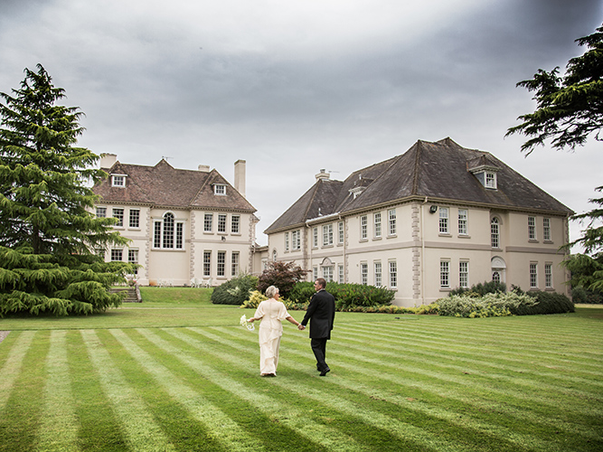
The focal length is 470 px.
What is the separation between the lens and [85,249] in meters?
22.1

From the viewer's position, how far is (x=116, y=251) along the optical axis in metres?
40.3

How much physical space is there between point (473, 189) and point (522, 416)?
26195 mm

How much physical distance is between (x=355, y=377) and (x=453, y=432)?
9.80 ft

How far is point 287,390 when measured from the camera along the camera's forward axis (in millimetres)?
7103

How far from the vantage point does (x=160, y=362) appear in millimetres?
9361

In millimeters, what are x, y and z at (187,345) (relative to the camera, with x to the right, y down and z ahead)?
(-2785, 2929, 11541)

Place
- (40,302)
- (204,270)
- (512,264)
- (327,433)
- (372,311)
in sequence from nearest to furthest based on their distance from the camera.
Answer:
(327,433), (40,302), (372,311), (512,264), (204,270)

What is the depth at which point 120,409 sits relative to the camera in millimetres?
6023

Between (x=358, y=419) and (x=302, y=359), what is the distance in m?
4.41

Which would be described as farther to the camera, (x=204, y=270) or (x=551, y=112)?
(x=204, y=270)

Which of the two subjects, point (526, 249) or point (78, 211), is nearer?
point (78, 211)

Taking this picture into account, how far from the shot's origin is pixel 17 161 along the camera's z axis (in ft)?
67.2

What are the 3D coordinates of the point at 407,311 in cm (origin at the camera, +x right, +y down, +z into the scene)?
(568, 459, 2548)

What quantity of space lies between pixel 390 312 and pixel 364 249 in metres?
6.72

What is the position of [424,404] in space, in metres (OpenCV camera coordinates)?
(1.62, 2.36, 6.26)

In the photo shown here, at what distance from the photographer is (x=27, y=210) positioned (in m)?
19.8

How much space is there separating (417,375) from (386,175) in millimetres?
25707

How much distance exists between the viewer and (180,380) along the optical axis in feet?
25.3

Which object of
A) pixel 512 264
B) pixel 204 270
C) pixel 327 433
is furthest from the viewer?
pixel 204 270

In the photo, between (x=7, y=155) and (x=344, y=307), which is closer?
(x=7, y=155)

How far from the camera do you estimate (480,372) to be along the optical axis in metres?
8.46

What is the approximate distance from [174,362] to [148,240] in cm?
3393
